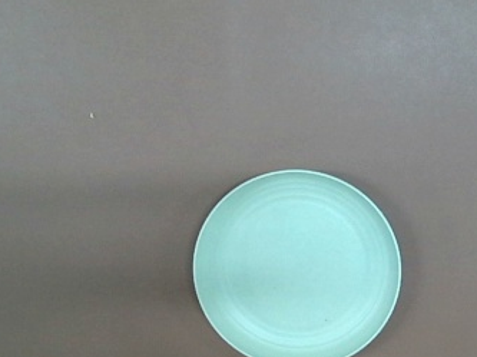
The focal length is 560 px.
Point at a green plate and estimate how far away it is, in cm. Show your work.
Pixel: (295, 261)
Edges: (194, 270), (400, 270)
Apparent size = 400 - 194 = 206 px
Real size ≈ 22.3 cm
Distance = focal length · real size / apparent size = 560 · 22.3 / 206 = 60.6 cm
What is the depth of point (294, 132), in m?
0.582
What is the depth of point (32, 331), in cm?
65.2
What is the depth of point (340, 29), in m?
0.556
